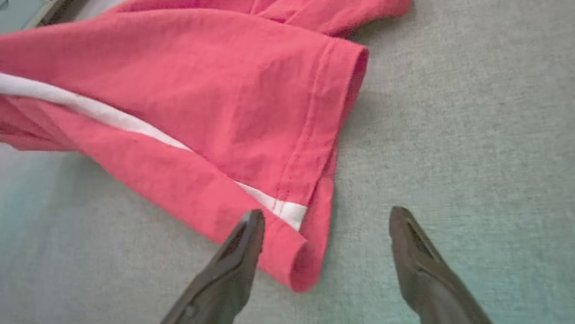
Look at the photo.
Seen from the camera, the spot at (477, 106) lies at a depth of 14.3 cm.
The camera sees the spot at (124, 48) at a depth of 21.5 cm.
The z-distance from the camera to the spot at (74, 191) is 26.5 cm.
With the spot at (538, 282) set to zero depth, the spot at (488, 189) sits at 2.2 cm.
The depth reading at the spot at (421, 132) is 15.0 cm.
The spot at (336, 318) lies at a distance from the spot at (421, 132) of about 9.7 cm.
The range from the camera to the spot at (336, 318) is 13.0 cm.
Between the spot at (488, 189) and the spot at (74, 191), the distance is 29.4 cm.
